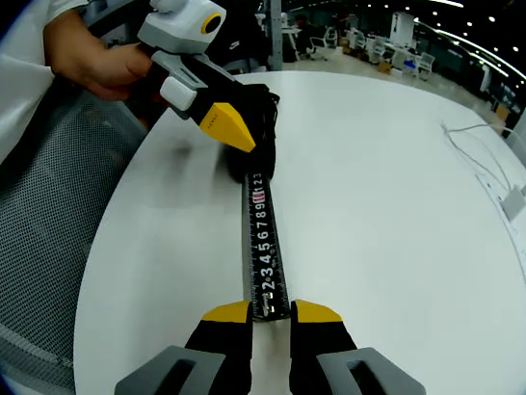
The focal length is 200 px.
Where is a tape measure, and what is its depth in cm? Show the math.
Location: (260, 236)
Opposite edges: (244, 249), (278, 243)
Apparent size = √((278 - 244)² + (249 - 243)²) = 35 px
Real size ≈ 2.4 cm
Distance = focal length · real size / apparent size = 200 · 2.4 / 35 = 13.7 cm
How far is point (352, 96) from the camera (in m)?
0.37
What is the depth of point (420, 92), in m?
0.48
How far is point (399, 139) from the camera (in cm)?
27.0
